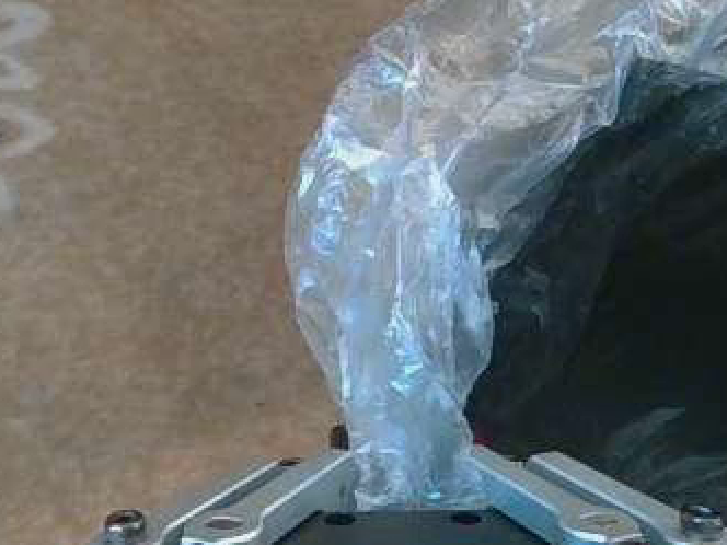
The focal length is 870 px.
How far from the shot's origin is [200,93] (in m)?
0.60

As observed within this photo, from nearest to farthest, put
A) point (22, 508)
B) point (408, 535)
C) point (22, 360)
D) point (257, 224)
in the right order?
1. point (408, 535)
2. point (22, 508)
3. point (22, 360)
4. point (257, 224)

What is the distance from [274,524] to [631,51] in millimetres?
115

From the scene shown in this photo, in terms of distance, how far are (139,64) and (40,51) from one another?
6.7cm

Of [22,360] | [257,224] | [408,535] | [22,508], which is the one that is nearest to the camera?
[408,535]

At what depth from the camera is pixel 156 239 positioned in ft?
1.75

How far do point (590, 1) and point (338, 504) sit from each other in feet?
0.37

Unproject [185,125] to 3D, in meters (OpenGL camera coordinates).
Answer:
(-0.121, 0.100, -0.581)

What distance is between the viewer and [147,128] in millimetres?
572

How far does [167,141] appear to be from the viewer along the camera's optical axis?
571 mm

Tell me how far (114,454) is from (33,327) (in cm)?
8.8

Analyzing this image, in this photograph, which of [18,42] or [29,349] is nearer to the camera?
[29,349]

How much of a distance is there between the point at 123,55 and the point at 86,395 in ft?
0.82

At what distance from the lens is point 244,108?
23.65 inches

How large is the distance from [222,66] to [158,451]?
0.935 ft

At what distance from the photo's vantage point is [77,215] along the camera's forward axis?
1.730 feet

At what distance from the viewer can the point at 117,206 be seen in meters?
0.54

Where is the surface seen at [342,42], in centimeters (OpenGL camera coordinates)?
(-1.6, 17.7, -65.6)

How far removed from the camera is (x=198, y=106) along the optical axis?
592mm

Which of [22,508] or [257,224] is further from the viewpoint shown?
[257,224]

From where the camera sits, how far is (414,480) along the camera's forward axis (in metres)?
0.16

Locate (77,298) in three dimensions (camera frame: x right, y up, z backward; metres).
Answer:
(-0.167, -0.015, -0.501)

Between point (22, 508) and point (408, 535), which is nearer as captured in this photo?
point (408, 535)
